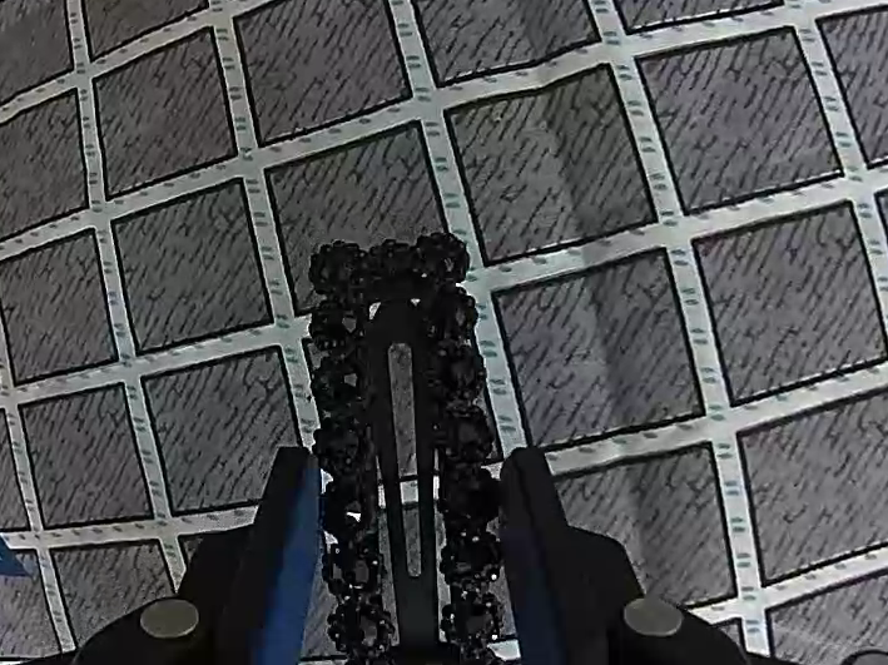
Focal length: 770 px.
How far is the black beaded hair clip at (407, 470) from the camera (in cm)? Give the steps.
True size ≈ 2.5 cm
Endpoints: (327, 476), (485, 465)
Apparent size = √((485 - 327)² + (476 - 465)²) = 158 px
Distance = focal length × true size / apparent size = 770 × 2.5 / 158 = 12.2 cm
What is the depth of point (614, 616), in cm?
7.9
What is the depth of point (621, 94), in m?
0.15
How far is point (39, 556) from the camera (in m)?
0.18
